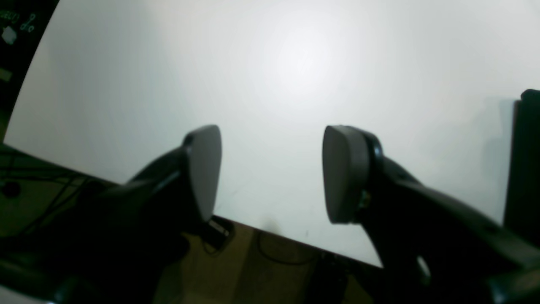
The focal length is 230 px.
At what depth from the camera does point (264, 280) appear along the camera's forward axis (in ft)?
3.131

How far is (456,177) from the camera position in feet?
0.717

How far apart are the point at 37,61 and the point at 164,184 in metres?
0.298

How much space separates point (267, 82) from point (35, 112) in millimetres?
242

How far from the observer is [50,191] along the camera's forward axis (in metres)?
1.062

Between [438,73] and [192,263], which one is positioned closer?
[438,73]

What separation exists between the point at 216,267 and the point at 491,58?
1038 millimetres

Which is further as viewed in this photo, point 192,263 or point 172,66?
point 192,263

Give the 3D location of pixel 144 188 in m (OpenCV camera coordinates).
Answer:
(-0.037, 0.010, 0.065)

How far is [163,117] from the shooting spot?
23.0 centimetres

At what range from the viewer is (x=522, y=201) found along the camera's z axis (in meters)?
0.207

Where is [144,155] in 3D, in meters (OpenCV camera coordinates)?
(-0.128, 0.001, 0.226)

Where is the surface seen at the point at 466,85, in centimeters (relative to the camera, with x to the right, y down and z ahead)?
(19.4, -7.0, 22.9)

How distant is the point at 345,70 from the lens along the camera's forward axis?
0.763ft

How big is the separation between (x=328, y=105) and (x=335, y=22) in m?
0.090

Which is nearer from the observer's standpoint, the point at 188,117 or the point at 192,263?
the point at 188,117

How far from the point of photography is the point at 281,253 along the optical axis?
0.964m

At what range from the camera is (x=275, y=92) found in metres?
0.231

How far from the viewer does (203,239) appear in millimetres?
963

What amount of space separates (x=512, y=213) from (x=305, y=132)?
8.16 inches

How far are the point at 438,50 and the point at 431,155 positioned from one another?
110 millimetres
